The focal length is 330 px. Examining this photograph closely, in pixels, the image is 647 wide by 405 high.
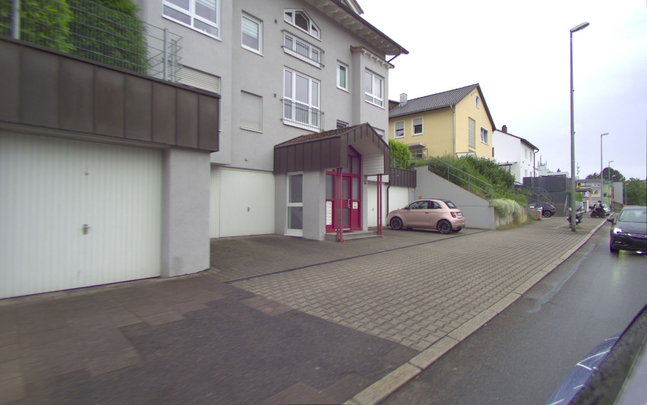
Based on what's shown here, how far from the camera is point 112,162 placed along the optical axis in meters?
5.82

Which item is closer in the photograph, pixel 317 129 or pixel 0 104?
pixel 0 104

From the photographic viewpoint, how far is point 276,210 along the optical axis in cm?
1294

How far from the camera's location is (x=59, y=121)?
16.0 feet

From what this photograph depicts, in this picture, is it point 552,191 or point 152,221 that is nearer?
point 152,221

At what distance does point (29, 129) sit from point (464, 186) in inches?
747

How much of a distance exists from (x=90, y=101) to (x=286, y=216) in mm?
8128

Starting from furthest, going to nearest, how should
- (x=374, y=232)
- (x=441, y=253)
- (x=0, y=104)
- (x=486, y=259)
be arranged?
(x=374, y=232) > (x=441, y=253) > (x=486, y=259) > (x=0, y=104)

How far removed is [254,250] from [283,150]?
15.7ft

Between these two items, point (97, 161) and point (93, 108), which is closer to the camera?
point (93, 108)

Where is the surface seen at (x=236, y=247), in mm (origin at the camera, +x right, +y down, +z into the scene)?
(-2267, 1292, 9185)

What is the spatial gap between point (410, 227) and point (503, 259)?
8.93 m

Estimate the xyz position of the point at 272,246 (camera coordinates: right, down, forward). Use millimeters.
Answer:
(-1372, 1324, 9731)

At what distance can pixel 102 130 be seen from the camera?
5.22 m

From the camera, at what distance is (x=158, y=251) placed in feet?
20.7

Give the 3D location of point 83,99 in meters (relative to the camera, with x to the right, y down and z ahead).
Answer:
(-3.59, -1.46, 5.10)

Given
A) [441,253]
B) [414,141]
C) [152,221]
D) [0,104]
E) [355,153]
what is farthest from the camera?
[414,141]

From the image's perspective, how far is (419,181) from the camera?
21.2 metres

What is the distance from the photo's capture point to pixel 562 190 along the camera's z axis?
42189mm

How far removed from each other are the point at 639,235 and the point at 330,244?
9427mm

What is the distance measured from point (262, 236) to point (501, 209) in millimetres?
13321

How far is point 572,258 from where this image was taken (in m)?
8.83

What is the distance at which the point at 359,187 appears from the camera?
13.3 meters
